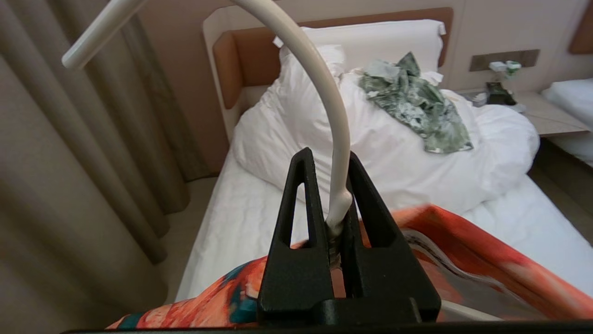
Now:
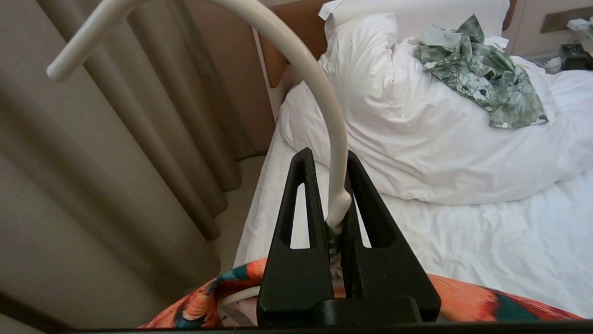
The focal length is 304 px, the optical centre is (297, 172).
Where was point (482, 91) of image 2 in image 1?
[418, 119]
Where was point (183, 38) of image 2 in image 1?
[136, 56]
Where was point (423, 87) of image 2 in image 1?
[367, 114]
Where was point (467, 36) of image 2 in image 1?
[404, 70]
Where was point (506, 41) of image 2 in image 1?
[440, 76]
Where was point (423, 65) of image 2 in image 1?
[367, 93]
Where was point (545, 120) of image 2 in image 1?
[470, 147]
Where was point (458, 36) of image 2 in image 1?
[397, 69]
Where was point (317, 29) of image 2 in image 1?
[272, 55]
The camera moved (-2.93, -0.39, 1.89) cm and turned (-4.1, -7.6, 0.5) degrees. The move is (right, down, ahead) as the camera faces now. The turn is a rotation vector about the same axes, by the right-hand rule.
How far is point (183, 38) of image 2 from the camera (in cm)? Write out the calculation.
Match in image 1: (136, 56)
Lens distortion: small
With the camera's turn undone = (136, 56) rotated by (4.1, 7.6, -0.5) degrees = (180, 39)
Disparity in x = 180 - 183 = -3 px, too small to triangulate
Estimated depth: about 171.7 cm
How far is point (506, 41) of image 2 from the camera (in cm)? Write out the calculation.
Match in image 1: (440, 76)
Lens distortion: small
With the camera's turn undone = (440, 76) rotated by (4.1, 7.6, -0.5) degrees = (497, 41)
Disparity in x = 497 - 506 = -9 px, too small to triangulate
Estimated depth: about 137.9 cm
